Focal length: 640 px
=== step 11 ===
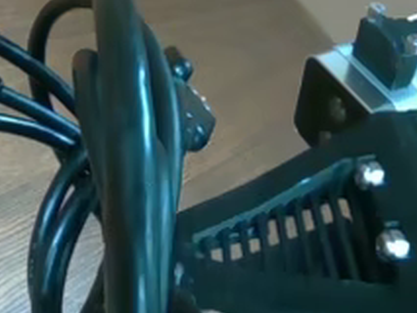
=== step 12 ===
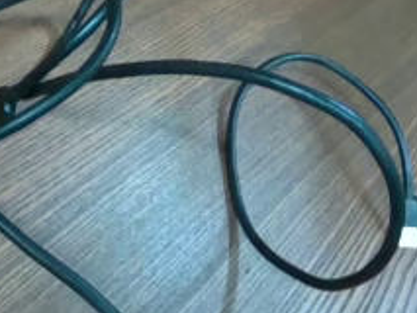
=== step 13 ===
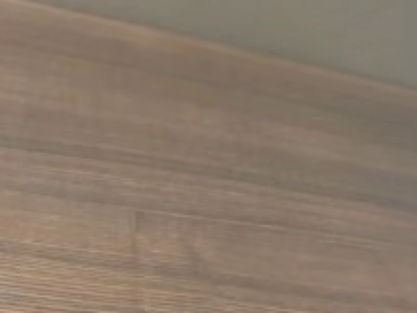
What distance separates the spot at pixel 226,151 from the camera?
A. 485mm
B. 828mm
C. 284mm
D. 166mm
A
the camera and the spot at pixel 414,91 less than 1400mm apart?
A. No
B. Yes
B
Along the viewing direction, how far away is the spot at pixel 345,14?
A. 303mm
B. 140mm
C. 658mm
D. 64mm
C
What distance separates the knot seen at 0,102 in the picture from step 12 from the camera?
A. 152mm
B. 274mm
B
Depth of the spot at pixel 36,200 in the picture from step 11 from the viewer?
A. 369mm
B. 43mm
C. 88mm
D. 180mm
A
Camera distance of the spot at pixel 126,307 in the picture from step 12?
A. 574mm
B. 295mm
B
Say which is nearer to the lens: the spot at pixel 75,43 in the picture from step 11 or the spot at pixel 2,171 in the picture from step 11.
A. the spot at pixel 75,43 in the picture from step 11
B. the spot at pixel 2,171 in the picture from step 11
B
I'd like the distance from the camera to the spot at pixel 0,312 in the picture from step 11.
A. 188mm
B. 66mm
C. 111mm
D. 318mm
D
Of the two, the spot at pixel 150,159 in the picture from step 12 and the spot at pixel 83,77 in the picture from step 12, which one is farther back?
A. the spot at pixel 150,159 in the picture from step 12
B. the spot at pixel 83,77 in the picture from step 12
A
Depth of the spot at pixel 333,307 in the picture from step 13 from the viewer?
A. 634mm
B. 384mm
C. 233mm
B
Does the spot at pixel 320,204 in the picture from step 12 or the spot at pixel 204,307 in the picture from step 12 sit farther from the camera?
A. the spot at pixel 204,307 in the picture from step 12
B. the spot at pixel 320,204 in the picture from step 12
B
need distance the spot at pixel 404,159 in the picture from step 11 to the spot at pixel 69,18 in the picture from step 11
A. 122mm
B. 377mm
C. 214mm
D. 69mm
B
